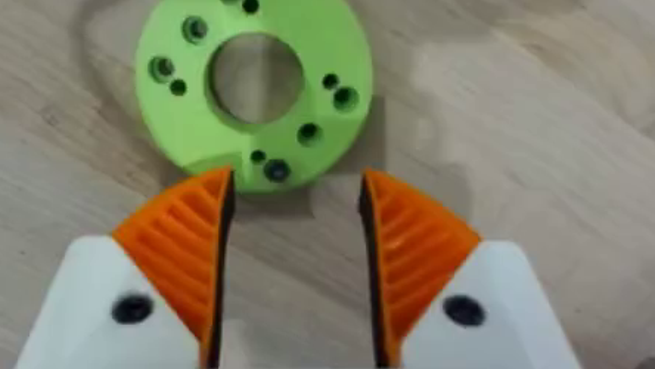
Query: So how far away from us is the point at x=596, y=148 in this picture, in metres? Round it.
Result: 0.25
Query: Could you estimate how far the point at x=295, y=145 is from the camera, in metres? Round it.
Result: 0.21
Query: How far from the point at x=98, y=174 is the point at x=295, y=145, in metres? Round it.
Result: 0.09
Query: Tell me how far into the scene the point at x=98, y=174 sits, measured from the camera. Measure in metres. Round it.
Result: 0.23
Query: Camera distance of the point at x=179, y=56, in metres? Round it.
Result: 0.20
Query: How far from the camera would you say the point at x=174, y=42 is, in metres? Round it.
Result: 0.20
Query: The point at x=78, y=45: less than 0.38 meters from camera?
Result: Yes.
